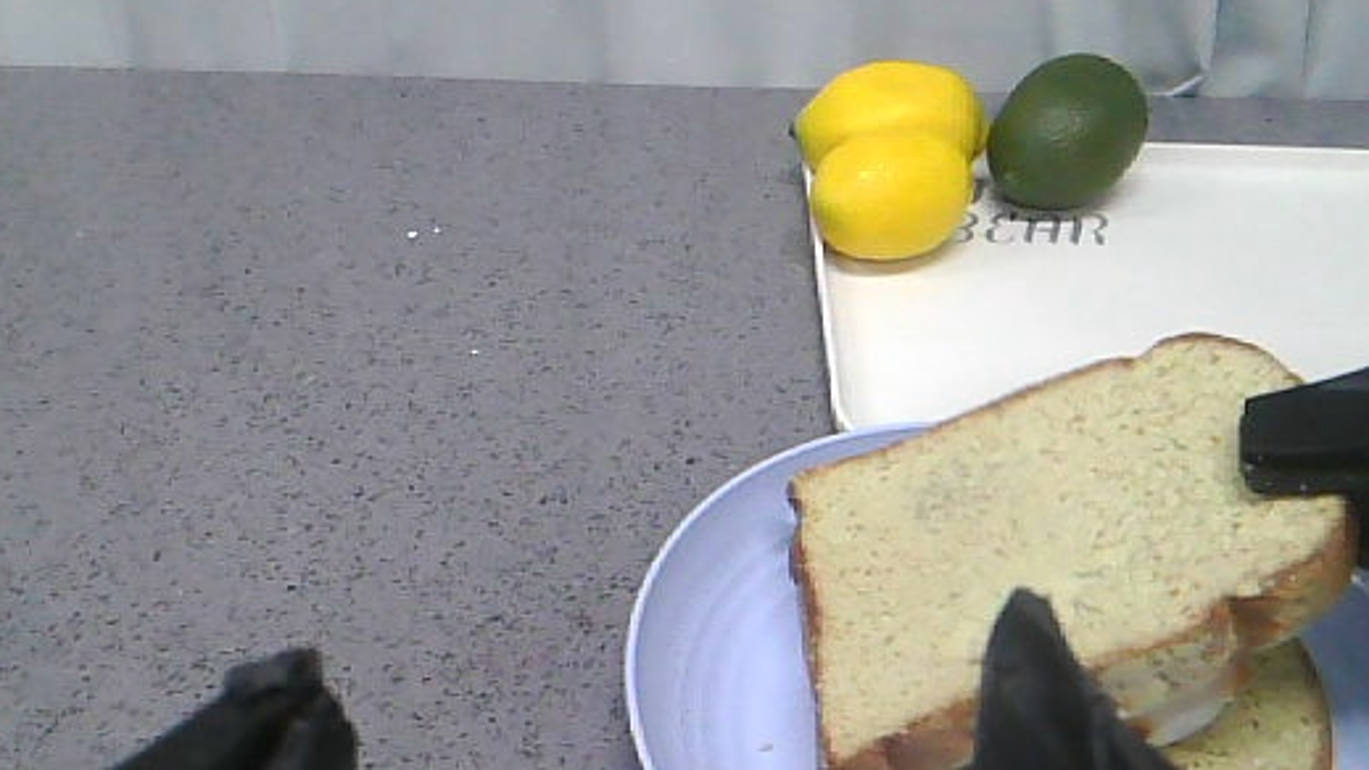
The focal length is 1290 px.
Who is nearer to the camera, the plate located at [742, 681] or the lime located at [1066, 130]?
the plate
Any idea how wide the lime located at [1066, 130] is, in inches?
~2.5in
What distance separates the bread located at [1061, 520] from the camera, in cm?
~34.0cm
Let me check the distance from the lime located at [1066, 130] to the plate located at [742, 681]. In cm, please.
~33.6cm
